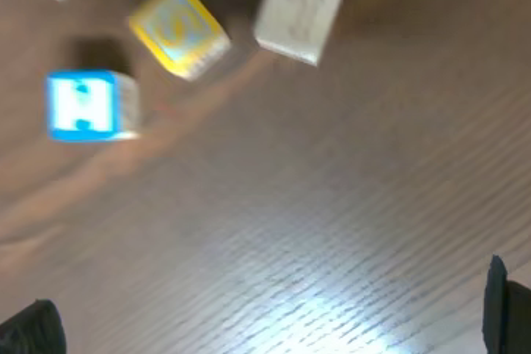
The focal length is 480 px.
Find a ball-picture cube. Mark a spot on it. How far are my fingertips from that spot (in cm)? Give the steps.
Where the fingertips would meet: pixel (264, 335), depth ≈ 9.5 cm
Ball-picture cube: pixel (91, 96), depth ≈ 21.1 cm
Forward = object depth - fingertip depth = 21.1 - 9.5 = 11.6 cm
Right of the fingertips ≈ -7.7 cm
Down from the fingertips ≈ -6.3 cm
Straight-line distance = sqrt(forward^2 + right^2 + down^2) = sqrt(11.6^2 + (-7.7)^2 + (-6.3)^2) = 15.3 cm
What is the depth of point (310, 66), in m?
0.24
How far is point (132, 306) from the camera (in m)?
0.25
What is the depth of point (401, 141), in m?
0.24
